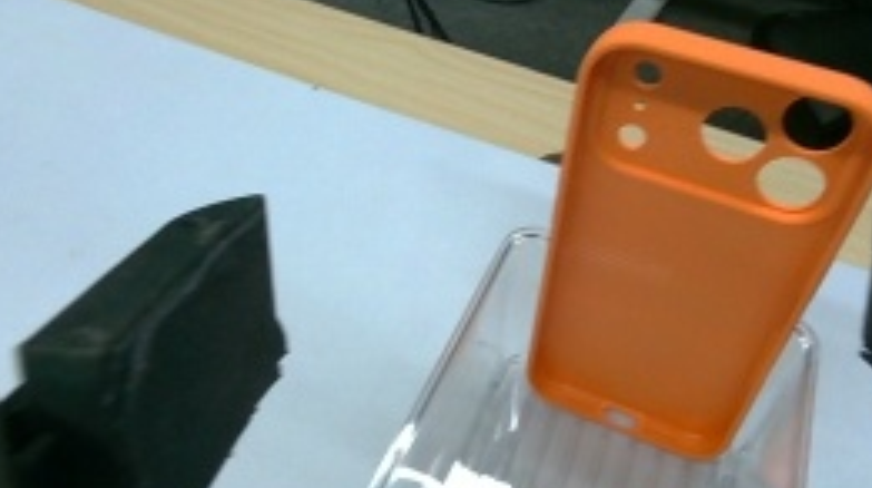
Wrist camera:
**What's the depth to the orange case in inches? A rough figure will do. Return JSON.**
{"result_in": 8}

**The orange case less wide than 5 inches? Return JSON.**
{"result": true}

